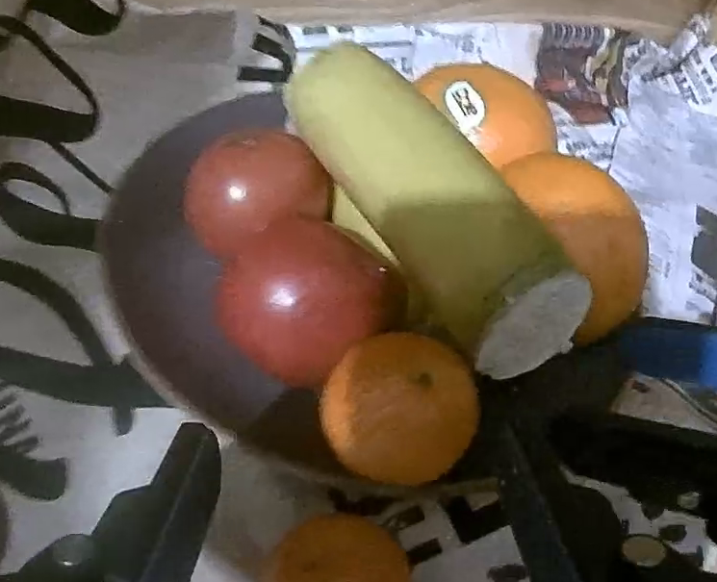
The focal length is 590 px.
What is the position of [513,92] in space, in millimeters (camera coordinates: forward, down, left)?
(209, -74, -58)

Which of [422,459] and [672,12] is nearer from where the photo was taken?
[422,459]

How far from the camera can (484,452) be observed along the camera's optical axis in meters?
0.151

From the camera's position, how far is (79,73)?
206 mm

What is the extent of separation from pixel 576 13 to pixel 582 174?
26.2cm

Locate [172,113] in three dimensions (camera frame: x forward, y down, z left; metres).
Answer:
(0.251, -0.081, 0.084)

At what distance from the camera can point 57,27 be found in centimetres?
17.9

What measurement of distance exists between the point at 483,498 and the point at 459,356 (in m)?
0.054

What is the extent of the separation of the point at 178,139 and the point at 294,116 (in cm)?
6.6

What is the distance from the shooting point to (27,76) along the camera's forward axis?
18.3cm

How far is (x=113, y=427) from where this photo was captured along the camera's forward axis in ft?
0.517

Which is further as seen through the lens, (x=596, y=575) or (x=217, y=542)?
(x=217, y=542)

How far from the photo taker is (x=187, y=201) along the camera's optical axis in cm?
17.7

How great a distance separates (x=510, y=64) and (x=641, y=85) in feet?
0.445

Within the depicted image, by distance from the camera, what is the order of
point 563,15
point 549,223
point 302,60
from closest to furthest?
point 549,223 → point 302,60 → point 563,15

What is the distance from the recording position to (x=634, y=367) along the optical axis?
169mm

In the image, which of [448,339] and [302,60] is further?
[302,60]

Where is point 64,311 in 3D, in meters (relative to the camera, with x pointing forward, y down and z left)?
(0.176, 0.007, 0.096)

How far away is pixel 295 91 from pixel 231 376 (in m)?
0.088

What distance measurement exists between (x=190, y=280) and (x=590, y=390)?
13.1 cm

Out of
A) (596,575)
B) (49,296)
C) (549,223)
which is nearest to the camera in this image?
(596,575)

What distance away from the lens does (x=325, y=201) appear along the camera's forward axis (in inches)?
7.38

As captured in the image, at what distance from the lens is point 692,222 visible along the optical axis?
0.274 metres
